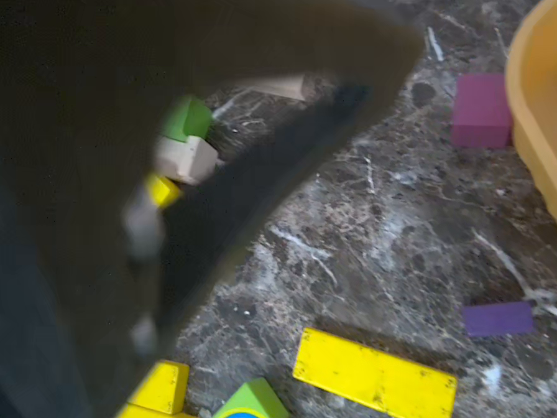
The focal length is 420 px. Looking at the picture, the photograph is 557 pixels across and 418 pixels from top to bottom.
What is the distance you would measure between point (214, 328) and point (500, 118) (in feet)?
0.723

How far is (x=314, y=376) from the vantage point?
252 mm

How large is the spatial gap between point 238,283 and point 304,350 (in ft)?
0.228

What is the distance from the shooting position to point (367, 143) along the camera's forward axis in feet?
0.958

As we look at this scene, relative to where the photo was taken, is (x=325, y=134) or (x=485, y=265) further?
(x=485, y=265)

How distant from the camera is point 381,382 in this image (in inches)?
9.38

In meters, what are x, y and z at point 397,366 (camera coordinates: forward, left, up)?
(0.237, -0.067, -0.083)

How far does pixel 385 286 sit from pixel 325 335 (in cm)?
4.8

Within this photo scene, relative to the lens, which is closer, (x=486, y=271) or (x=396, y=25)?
(x=396, y=25)

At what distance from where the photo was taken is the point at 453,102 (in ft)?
0.911

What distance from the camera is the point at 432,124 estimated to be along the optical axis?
0.917 feet

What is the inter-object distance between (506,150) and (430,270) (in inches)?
3.26

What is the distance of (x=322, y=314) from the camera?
0.899 feet

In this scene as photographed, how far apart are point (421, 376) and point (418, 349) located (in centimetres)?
2.0

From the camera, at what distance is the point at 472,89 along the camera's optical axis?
246 millimetres

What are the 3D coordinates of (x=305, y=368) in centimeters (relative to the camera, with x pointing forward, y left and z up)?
(25.5, -1.6, -9.1)

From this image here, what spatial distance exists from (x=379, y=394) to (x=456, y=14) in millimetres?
238

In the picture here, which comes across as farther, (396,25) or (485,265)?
(485,265)

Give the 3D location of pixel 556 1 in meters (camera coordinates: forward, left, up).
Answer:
(0.205, -0.133, 0.093)

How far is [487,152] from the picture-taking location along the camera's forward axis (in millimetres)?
263

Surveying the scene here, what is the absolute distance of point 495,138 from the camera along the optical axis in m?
0.250
